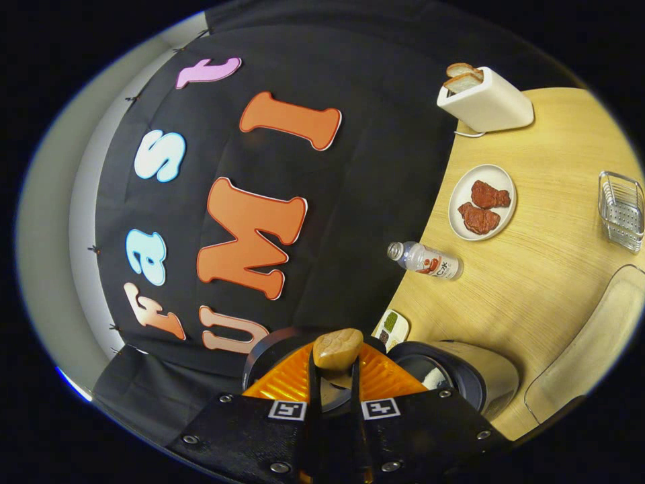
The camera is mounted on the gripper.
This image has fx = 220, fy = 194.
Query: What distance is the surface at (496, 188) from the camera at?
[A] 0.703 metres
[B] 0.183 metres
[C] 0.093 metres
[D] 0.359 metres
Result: D
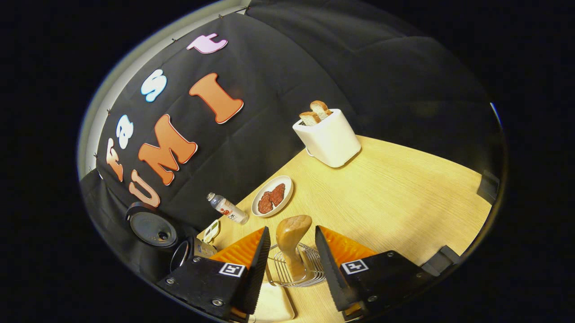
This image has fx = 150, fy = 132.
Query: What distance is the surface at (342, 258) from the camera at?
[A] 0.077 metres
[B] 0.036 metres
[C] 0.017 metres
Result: A
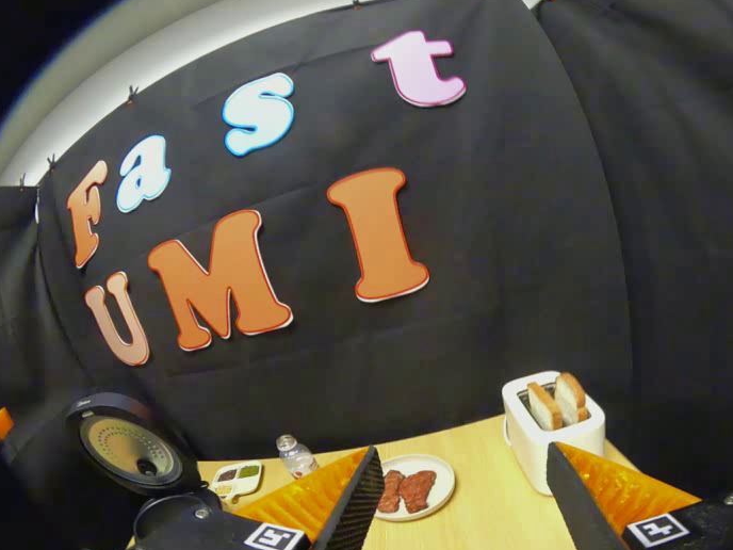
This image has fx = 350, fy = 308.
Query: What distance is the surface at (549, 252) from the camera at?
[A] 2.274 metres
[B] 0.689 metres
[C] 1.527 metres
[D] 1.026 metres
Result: B
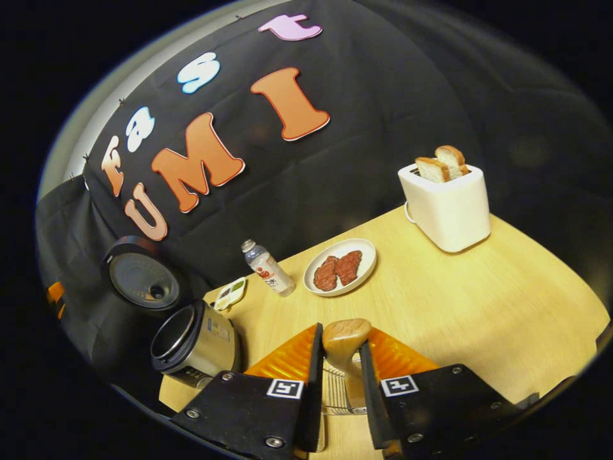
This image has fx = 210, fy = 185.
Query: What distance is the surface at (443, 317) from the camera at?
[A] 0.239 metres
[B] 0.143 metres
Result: A
